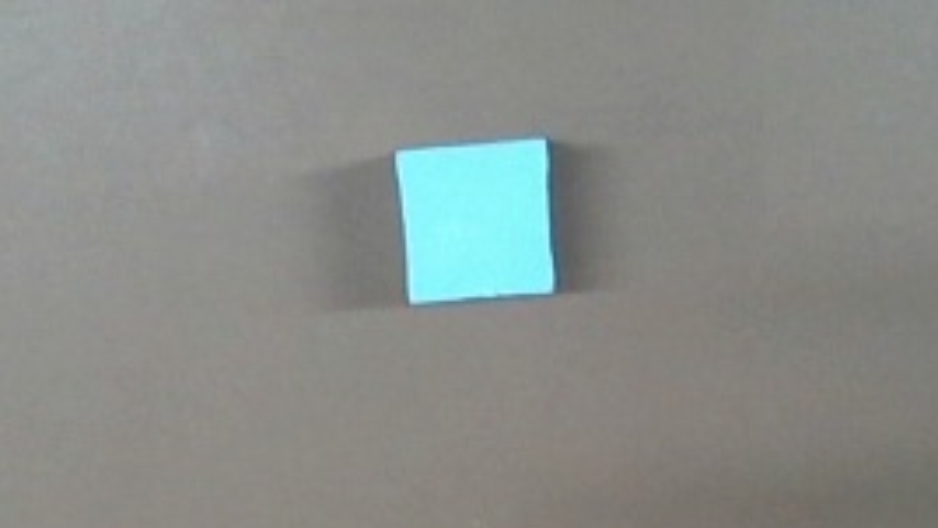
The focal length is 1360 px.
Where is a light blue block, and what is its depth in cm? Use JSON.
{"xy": [474, 201], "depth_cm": 54.6}
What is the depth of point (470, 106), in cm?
58.1
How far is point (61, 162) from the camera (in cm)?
59.2
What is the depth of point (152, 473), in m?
0.623
